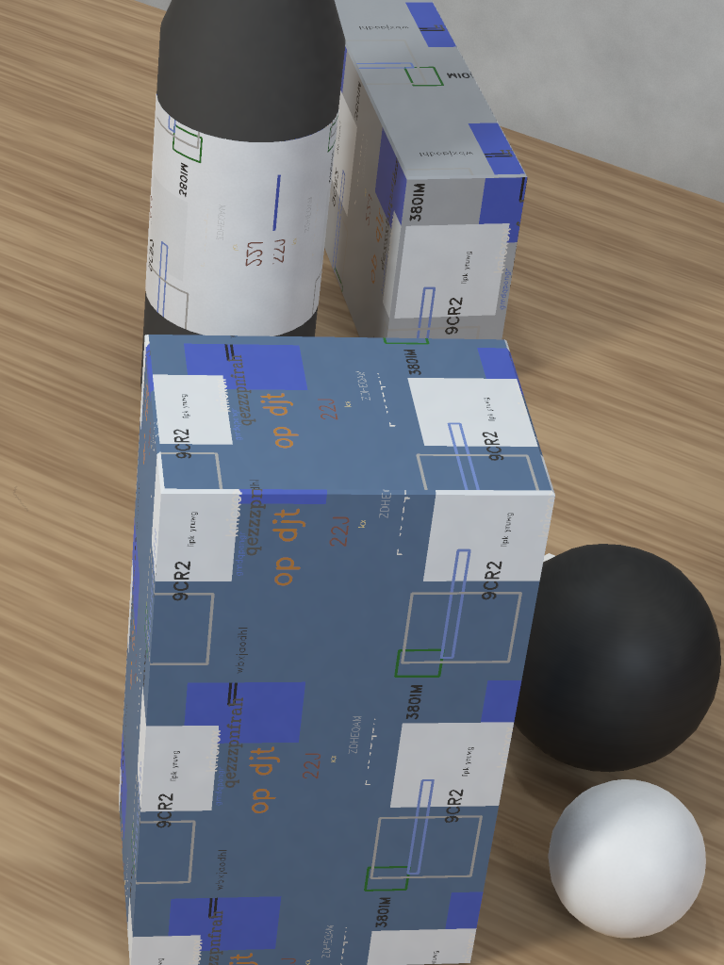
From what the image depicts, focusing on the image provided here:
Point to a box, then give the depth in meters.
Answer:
(419, 182), 0.831 meters

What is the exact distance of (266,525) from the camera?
563 mm

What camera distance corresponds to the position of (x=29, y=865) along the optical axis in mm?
675

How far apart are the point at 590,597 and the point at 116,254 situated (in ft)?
1.036

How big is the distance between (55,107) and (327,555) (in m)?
0.504

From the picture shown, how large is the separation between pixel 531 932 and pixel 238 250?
25.5 centimetres

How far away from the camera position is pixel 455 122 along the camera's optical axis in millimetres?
865

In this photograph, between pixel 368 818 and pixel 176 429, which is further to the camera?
pixel 368 818

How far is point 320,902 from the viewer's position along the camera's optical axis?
0.640 meters

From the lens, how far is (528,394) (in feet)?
2.917

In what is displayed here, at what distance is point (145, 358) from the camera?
0.603m

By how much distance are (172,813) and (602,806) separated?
0.120m

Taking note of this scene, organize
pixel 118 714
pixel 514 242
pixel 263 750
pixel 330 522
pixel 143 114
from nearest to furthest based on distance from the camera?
1. pixel 330 522
2. pixel 263 750
3. pixel 118 714
4. pixel 514 242
5. pixel 143 114

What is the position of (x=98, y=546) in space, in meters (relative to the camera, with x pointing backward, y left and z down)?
(-0.793, 0.085, 0.021)

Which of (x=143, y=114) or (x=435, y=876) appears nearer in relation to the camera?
(x=435, y=876)

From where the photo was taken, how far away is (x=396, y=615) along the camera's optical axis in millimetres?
585

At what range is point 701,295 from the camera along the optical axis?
95.8cm

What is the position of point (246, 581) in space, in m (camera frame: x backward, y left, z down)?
(-0.573, 0.027, 0.023)
